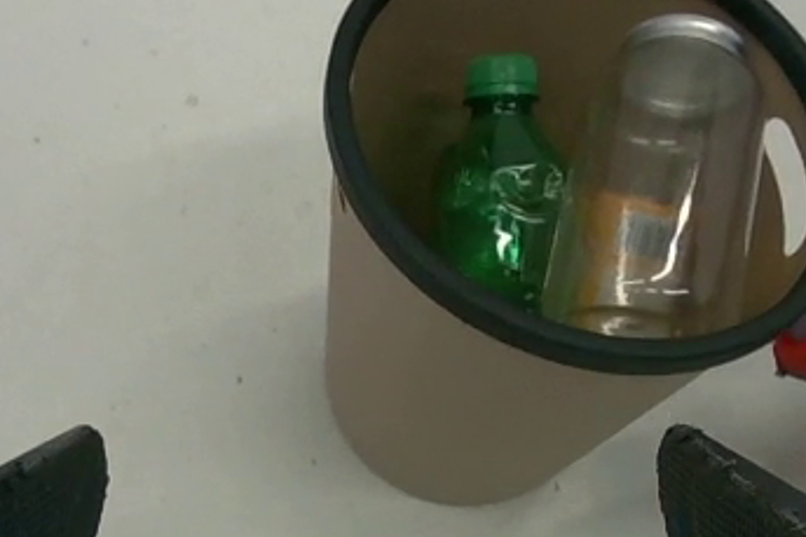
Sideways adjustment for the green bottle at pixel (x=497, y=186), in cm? Right: 4.0 cm
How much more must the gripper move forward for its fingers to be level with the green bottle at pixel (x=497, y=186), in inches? 8.5 in
